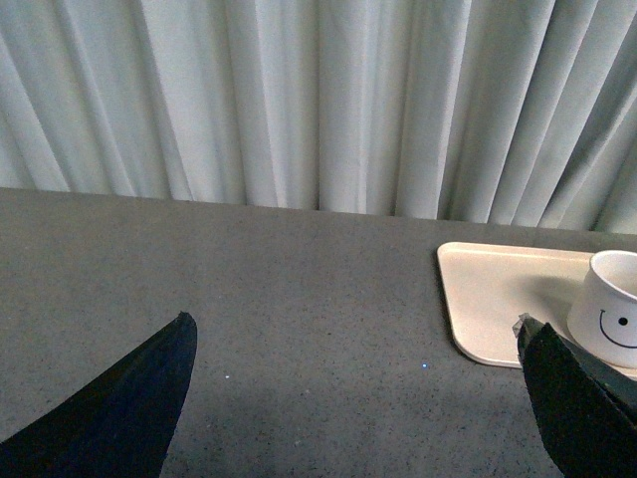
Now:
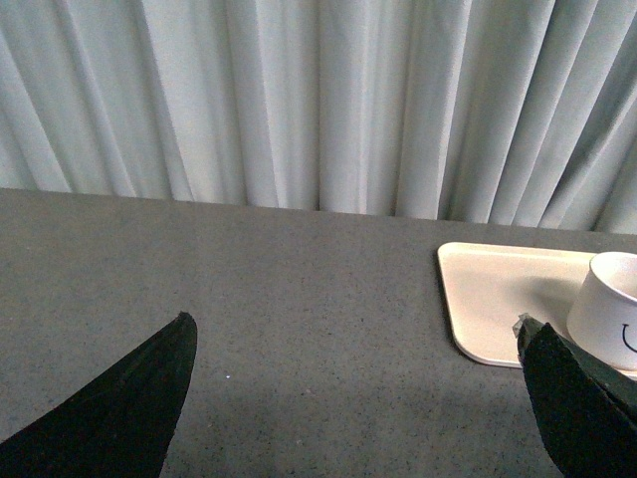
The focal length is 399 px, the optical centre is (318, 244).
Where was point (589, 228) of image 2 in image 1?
[589, 228]
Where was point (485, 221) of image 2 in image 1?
[485, 221]
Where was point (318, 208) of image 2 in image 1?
[317, 208]
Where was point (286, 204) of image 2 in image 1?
[285, 204]
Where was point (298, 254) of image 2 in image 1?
[297, 254]
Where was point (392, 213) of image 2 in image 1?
[392, 213]
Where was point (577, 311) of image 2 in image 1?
[577, 311]
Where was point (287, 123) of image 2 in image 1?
[286, 123]
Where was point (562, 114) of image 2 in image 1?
[562, 113]
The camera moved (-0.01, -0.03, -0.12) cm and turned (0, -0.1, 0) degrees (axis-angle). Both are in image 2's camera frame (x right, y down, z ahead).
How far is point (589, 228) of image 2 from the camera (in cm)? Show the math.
In image 1: (589, 228)
Lens distortion: small
With the camera's turn undone = (589, 228) rotated by (0, 0.1, 0) degrees = (590, 228)
Disparity in x = 590 − 589 = 1 px, too small to triangulate
Estimated depth ≈ 68.9 cm
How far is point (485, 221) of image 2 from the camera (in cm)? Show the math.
In image 1: (485, 221)
Lens distortion: small
With the camera's turn undone = (485, 221) rotated by (0, 0.1, 0) degrees = (486, 221)
Disparity in x = 486 − 485 = 1 px, too small to triangulate
Estimated depth ≈ 67.9 cm
